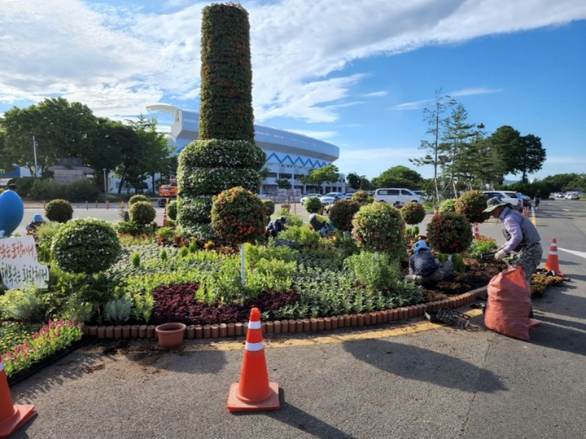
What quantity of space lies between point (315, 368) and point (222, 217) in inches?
102

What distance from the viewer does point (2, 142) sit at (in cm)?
4359

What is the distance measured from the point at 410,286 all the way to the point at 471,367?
205 cm

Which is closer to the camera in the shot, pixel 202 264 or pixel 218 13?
pixel 202 264

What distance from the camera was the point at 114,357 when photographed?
3879 millimetres

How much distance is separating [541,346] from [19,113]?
169 ft

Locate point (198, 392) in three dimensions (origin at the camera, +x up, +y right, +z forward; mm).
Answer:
(-1478, -802, 3236)

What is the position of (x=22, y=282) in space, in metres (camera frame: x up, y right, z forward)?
(-0.82, -3.53, 4.96)

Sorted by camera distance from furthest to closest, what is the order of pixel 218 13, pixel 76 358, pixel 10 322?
pixel 218 13 → pixel 10 322 → pixel 76 358

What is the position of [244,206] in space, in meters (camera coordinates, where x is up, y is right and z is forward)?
(0.19, -0.69, 5.42)

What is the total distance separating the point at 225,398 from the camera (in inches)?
125

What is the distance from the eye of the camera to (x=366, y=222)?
573cm

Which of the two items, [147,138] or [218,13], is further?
[147,138]

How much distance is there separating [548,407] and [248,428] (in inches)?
94.1

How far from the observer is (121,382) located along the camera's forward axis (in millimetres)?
3398

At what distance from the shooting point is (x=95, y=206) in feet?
111

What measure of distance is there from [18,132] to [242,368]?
50238 mm

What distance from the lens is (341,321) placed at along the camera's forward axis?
470 cm

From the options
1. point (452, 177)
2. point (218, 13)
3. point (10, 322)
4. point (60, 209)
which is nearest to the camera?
point (10, 322)

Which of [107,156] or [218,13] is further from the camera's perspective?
[107,156]

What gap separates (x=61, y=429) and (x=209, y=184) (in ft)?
23.2

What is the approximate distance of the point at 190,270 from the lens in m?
6.74

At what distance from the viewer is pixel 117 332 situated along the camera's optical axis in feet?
14.3
